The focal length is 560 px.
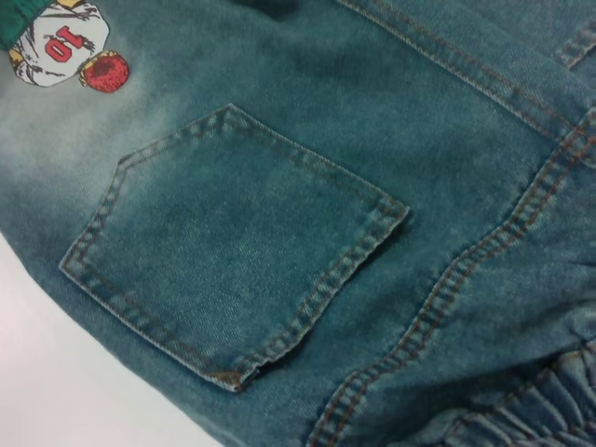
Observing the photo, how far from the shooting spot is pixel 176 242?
0.260 metres

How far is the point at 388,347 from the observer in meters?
0.224

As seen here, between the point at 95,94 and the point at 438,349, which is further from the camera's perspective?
the point at 95,94

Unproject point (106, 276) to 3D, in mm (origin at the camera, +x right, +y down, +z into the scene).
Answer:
(-90, 23, 258)

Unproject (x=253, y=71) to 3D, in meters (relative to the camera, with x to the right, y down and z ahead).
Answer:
(-0.025, -0.075, 0.276)

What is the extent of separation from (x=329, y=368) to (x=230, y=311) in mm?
49

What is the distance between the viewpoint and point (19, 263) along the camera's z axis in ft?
0.924

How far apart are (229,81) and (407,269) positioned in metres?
0.129

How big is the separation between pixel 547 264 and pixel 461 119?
69 mm

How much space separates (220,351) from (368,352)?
0.201 feet

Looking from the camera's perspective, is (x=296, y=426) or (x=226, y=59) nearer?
(x=296, y=426)

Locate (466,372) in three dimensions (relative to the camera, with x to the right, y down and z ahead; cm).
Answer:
(6.1, 5.6, 21.6)

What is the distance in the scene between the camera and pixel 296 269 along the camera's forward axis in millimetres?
241

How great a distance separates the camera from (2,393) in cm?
26.1

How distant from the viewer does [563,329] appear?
21.7cm

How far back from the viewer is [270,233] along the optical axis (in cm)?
25.0

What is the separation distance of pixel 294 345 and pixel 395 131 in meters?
0.101

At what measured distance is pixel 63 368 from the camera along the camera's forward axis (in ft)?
0.850

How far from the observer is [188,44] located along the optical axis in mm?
292

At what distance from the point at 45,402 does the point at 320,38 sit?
0.685ft
